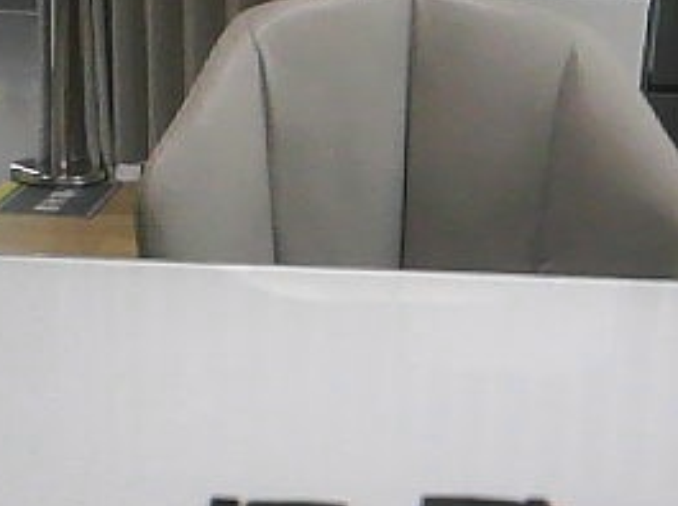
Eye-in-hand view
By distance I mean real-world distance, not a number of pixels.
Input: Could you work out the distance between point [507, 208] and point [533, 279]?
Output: 23.7 centimeters
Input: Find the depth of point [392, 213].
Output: 111.0 centimeters
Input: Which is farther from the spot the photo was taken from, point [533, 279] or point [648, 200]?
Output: point [648, 200]
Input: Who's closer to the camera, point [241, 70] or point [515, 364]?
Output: point [515, 364]
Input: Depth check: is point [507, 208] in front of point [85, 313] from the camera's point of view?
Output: no
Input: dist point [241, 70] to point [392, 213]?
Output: 18.1 centimeters
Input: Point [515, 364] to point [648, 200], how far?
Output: 36.0 centimeters
